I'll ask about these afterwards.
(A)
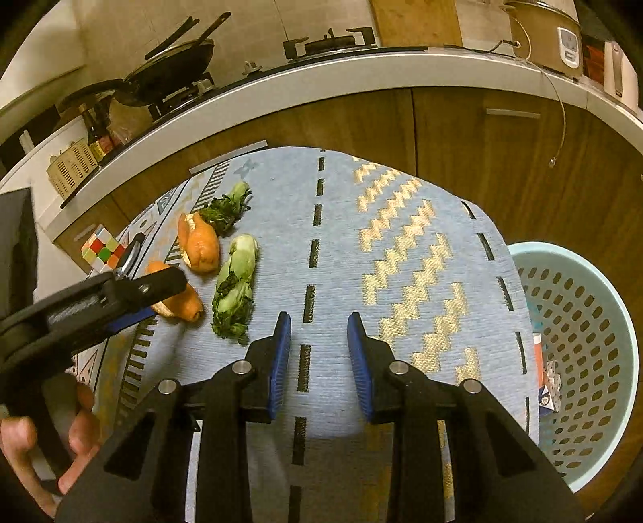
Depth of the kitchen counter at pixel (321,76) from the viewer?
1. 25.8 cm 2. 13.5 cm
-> 1
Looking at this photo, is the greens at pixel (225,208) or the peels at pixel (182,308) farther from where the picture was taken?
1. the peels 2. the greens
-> 2
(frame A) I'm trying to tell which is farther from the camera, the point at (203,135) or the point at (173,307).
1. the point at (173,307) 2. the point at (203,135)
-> 2
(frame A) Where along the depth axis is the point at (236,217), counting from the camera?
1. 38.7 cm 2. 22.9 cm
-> 2
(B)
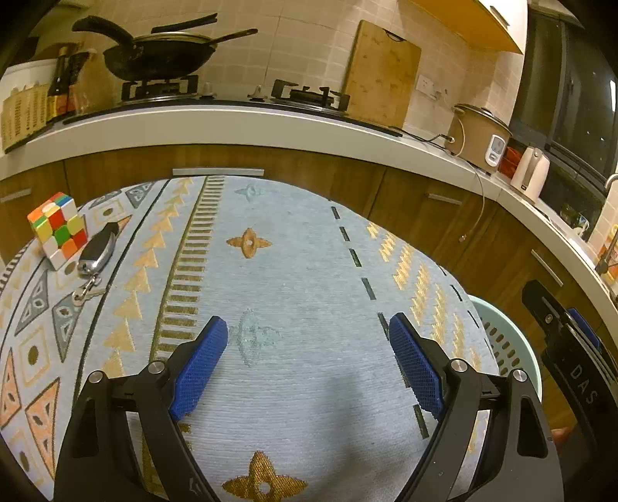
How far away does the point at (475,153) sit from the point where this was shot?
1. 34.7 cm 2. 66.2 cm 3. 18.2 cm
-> 2
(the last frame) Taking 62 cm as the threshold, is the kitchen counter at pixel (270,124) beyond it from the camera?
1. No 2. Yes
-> 1
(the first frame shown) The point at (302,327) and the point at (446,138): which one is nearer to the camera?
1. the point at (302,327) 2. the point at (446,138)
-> 1
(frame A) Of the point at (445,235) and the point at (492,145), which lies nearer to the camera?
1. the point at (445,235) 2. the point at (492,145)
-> 1
